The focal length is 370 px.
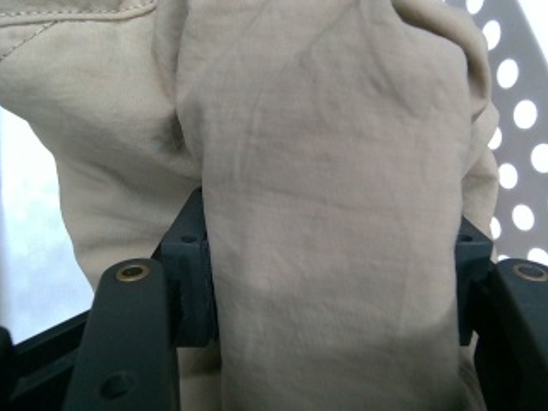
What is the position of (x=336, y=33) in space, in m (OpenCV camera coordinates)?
(0.012, -0.034, 0.074)

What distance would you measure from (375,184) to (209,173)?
0.034 m

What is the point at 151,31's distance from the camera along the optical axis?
0.099 metres

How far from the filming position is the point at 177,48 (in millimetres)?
94

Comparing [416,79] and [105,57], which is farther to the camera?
[105,57]

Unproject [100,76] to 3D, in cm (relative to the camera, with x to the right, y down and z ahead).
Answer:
(-4.3, -3.2, 9.3)

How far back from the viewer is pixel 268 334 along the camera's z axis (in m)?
0.070

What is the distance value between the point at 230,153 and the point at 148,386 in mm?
45

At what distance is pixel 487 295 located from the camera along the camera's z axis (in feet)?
0.229

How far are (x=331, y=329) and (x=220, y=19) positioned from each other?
0.240ft

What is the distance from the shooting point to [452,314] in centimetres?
6.8

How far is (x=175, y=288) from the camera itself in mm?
77

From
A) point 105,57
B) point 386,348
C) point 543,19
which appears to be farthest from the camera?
point 543,19

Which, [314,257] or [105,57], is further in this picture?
[105,57]

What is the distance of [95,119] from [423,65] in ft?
0.247

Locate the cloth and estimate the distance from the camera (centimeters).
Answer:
(326, 129), 7.1 centimeters

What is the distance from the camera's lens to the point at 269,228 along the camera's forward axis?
7.2cm

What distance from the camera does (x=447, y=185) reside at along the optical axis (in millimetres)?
69
